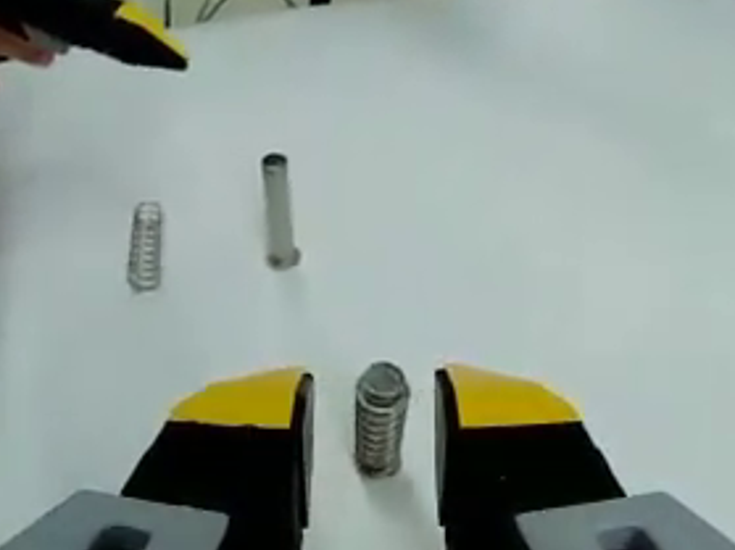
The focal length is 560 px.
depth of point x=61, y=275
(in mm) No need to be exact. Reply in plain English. Maybe 255mm.
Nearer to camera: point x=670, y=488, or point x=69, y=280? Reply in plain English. Point x=670, y=488 is closer to the camera.
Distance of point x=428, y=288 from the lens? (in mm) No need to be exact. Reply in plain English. Estimated at 264mm.
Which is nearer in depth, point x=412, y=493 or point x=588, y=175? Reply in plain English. Pretty sure it's point x=412, y=493.
